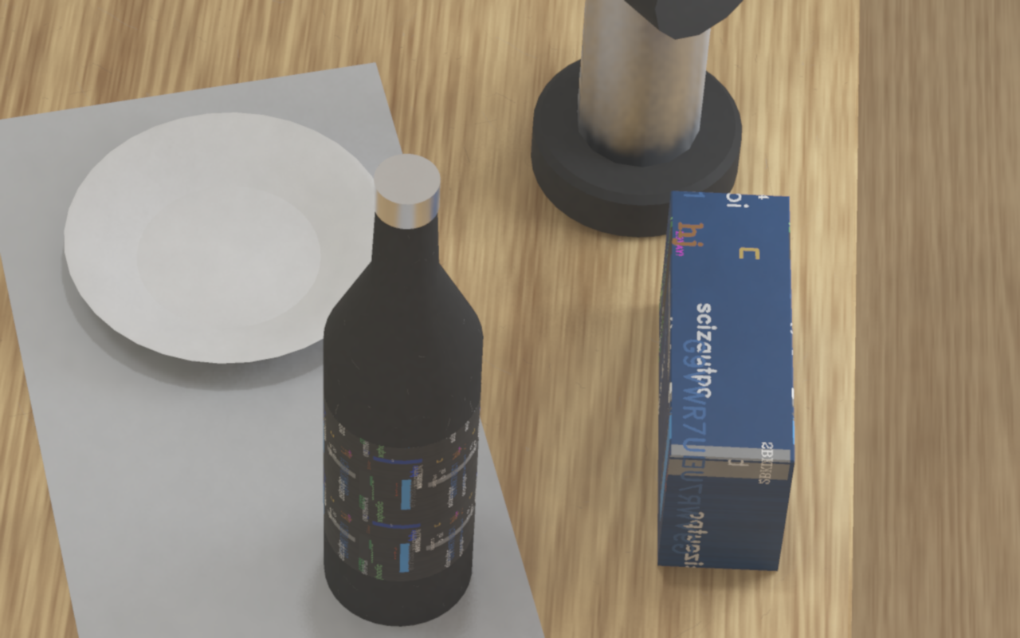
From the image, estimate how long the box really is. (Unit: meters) I'd put the box at 0.20m.
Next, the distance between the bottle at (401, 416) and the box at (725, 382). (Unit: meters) Around 0.20m.
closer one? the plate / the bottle the bottle
